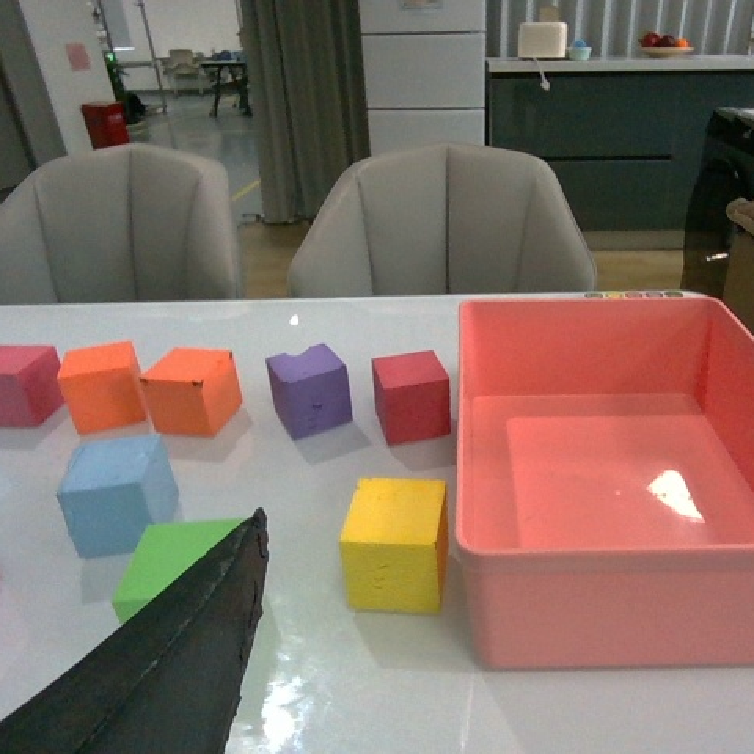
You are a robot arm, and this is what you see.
Input: Would you say the pink bin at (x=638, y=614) is less than 50 centimetres from the gripper's fingertips?
[1] No
[2] Yes
Output: 2
